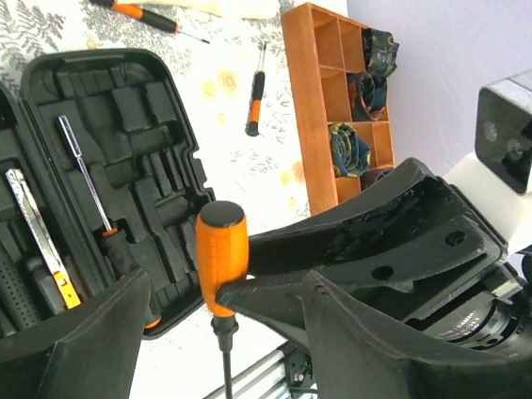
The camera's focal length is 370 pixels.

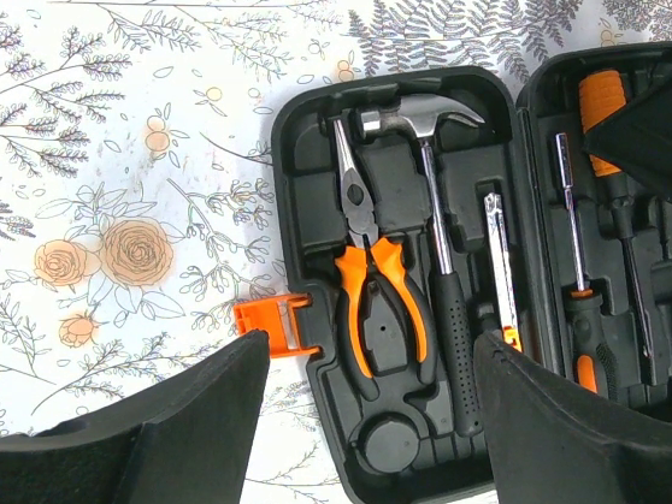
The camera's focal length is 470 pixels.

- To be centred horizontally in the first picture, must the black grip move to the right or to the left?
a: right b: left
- a
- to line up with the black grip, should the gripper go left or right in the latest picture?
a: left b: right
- b
